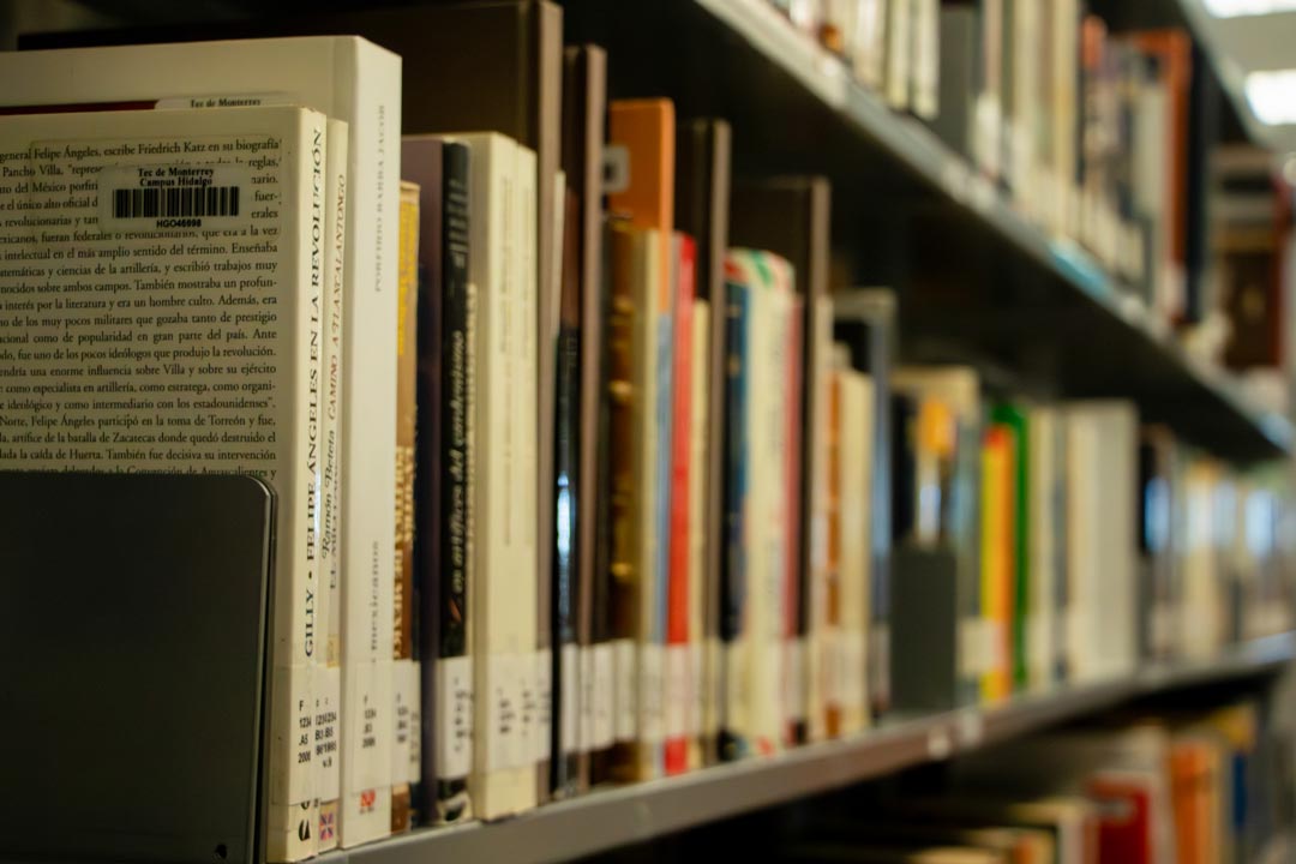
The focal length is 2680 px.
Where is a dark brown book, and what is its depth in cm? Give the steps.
Position in the image: (585, 341)
Edge pixels: (574, 792), (585, 46)
Size in the image = √((585 − 574)² + (792 − 46)²) = 746 px
Real size ≈ 27.9 cm
Distance = focal length × real size ÷ size in the image = 2680 × 27.9 ÷ 746 = 100.2 cm
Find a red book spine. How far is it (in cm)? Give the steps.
Position in the image: (681, 504)
Edge pixels: (677, 772), (684, 237)
Size in the image = √((684 − 677)² + (772 − 237)²) = 535 px
Real size ≈ 21.7 cm
Distance = focal length × real size ÷ size in the image = 2680 × 21.7 ÷ 535 = 108.7 cm
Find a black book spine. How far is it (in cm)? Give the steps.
Position in the image: (427, 462)
Edge pixels: (427, 142), (427, 820)
Size in the image = 820 − 142 = 678 px
Real size ≈ 22.8 cm
Distance = focal length × real size ÷ size in the image = 2680 × 22.8 ÷ 678 = 90.1 cm
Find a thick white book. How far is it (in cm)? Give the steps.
Position in the image: (334, 492)
Edge pixels: (323, 850), (334, 119)
Size in the image = √((334 − 323)² + (850 − 119)²) = 731 px
Real size ≈ 22.5 cm
Distance = focal length × real size ÷ size in the image = 2680 × 22.5 ÷ 731 = 82.5 cm
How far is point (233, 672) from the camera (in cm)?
76.8
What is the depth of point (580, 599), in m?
0.996
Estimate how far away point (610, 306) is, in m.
1.046
